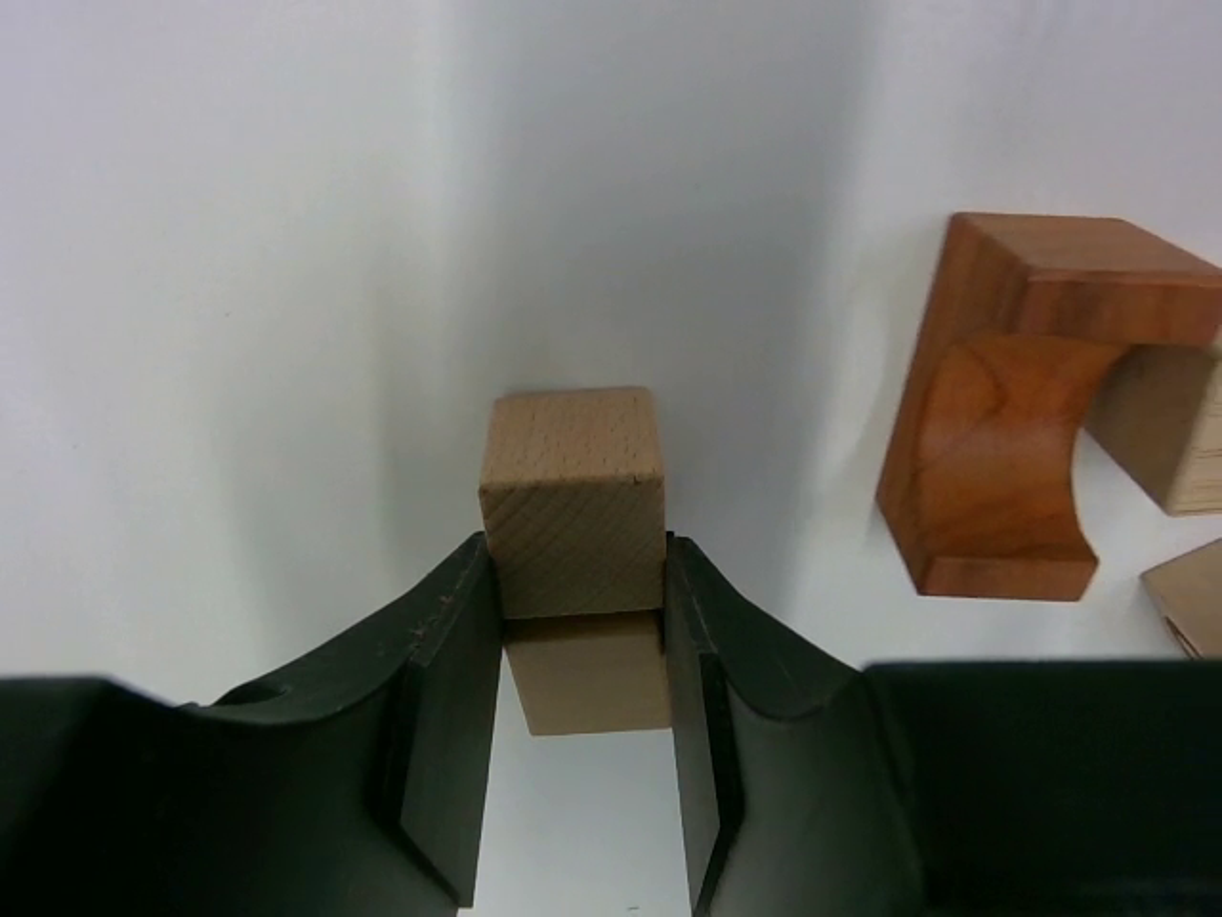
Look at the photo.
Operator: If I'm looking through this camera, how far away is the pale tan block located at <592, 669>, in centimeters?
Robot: 14.0 cm.
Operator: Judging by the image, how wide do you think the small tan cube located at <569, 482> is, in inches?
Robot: 1.2 in.
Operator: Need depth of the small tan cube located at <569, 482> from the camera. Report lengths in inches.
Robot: 4.7 in.
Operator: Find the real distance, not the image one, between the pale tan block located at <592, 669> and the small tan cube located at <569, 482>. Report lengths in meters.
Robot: 0.042 m.
